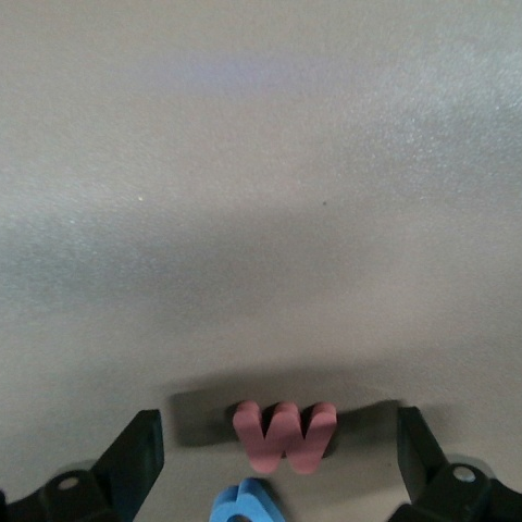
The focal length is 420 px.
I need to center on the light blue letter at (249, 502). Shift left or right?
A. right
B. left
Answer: B.
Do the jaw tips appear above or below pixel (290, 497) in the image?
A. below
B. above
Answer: B.
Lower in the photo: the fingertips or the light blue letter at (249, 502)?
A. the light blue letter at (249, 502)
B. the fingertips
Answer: A.
